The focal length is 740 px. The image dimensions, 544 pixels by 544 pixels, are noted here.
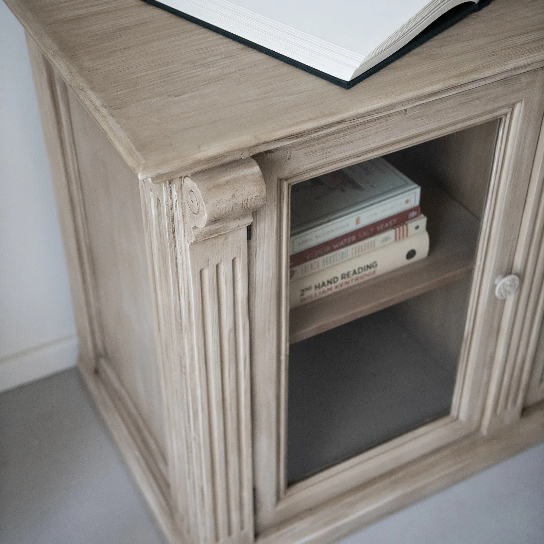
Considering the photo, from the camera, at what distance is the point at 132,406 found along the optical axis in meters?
1.03

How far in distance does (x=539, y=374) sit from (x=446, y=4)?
22.3 inches

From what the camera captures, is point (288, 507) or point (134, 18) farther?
point (288, 507)

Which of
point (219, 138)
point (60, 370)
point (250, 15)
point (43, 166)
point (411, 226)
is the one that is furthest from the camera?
point (60, 370)

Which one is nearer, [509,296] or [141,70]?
[141,70]

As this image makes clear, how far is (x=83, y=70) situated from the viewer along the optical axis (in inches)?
25.3

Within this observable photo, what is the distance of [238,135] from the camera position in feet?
1.84

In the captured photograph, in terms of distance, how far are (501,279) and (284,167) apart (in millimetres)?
350

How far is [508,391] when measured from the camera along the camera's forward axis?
0.99 m

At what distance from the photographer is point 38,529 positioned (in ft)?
3.18

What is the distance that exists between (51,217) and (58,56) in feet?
1.40

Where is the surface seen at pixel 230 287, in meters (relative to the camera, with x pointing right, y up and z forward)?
(-0.04, -0.01, 0.66)

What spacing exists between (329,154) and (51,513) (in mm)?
647

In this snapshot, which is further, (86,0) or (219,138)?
(86,0)

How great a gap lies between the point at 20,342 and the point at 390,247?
0.63 m

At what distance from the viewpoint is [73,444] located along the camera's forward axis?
109cm

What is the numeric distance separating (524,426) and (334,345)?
1.29 ft

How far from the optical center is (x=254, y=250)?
0.66m

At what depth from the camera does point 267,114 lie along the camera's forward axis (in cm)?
58

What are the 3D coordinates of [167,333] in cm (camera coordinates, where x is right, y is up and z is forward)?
(-10, -6, 70)

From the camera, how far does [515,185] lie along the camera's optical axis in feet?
2.53

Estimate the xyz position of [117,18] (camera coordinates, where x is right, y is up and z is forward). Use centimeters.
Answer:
(-15, 25, 73)

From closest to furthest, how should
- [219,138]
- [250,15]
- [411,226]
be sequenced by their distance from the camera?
[219,138]
[250,15]
[411,226]
